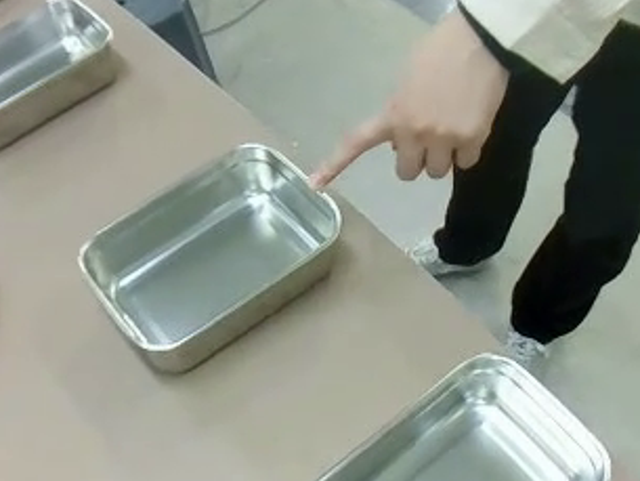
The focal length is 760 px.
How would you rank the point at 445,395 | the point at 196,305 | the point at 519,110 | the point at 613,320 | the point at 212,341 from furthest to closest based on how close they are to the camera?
1. the point at 613,320
2. the point at 519,110
3. the point at 196,305
4. the point at 212,341
5. the point at 445,395

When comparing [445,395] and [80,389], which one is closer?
[445,395]

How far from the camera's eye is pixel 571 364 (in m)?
1.55

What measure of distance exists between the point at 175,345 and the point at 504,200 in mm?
1051

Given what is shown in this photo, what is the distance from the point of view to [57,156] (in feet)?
2.30

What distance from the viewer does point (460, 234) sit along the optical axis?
1.55 metres

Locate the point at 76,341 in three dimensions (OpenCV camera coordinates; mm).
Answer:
(-193, 78, 576)

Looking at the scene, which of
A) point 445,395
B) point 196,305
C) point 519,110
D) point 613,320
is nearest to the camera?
point 445,395

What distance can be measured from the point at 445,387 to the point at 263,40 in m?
1.91

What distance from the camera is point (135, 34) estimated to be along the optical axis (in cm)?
80.6

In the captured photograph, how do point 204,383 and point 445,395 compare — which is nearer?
point 445,395

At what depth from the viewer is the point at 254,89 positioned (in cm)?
212.0

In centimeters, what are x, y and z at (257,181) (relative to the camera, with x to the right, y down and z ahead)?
(-5.2, -5.0, 63.7)

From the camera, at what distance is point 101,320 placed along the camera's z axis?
588mm

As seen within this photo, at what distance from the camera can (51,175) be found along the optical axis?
68.6 cm

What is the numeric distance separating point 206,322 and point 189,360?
4.7cm

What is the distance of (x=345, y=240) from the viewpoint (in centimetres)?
62.7

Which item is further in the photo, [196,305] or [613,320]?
[613,320]

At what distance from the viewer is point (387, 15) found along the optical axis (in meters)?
2.31

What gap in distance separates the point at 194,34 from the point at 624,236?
3.431ft

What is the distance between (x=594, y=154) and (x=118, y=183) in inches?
27.60

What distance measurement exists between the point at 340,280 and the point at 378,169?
52.55 inches

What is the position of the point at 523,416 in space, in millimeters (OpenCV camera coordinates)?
(144, 120, 506)
